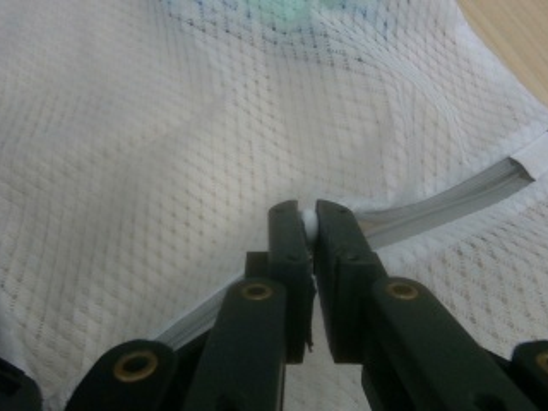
- What's the depth of the surface at [271, 26] in this frame?
A) 295 mm B) 207 mm
- B
- is the camera less than 80 mm away from the surface at [379, 60]
A) Yes B) No
- B
- What's the z-distance of the surface at [139, 29] from the camera?
A) 37 mm B) 67 mm C) 217 mm D) 121 mm
- C
- How much extra depth does the surface at [353, 43] have over the surface at [509, 291]?
A) 25 mm B) 41 mm
- B
- Tell me the distance from the viewpoint to the surface at [74, 279].
A) 167 mm B) 297 mm C) 527 mm D) 935 mm
- A
